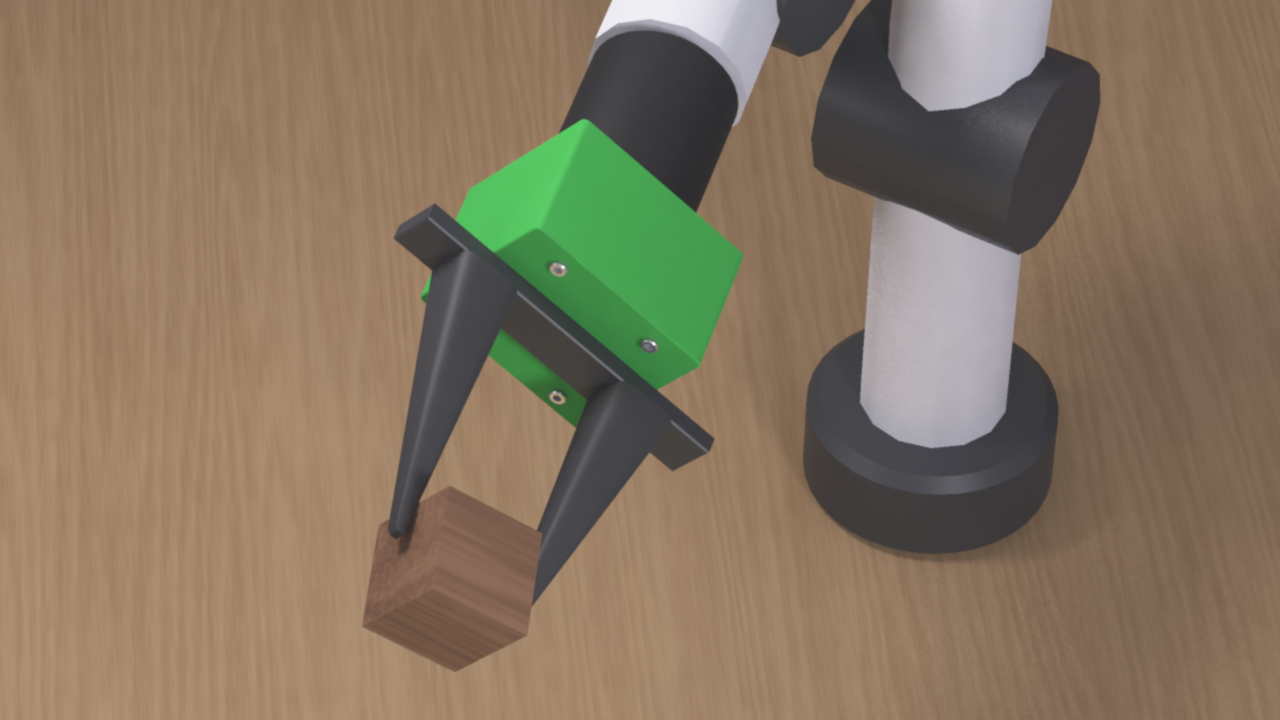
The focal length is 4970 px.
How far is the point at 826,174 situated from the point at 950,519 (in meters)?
0.13

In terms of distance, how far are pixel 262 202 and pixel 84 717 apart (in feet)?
0.79

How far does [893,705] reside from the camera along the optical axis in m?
1.54

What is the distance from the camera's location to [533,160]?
53.41 inches

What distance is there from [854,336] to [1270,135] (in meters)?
0.21

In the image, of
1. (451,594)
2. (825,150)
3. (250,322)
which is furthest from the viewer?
(250,322)

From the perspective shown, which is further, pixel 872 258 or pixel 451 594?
pixel 872 258

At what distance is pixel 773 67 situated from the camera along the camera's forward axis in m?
1.76

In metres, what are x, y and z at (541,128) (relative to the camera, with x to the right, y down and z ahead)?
(-0.034, -0.081, 1.733)

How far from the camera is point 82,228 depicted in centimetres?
169.1

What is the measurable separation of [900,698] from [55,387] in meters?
0.30

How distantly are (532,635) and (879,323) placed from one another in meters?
0.15

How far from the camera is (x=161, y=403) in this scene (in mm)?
1631

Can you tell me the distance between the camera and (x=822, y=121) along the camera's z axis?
149.7 cm

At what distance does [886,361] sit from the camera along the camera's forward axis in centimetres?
155.8

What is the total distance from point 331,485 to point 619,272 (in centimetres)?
29.4

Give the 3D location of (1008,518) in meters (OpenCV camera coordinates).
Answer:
(0.117, 0.051, 1.583)

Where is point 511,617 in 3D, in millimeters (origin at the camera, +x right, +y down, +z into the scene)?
(-33, 66, 1279)

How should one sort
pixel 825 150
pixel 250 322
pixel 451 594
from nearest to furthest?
1. pixel 451 594
2. pixel 825 150
3. pixel 250 322

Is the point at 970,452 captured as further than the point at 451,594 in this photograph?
Yes

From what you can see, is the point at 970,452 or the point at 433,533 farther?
the point at 970,452

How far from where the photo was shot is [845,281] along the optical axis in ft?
5.51

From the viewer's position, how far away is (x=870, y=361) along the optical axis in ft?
5.14
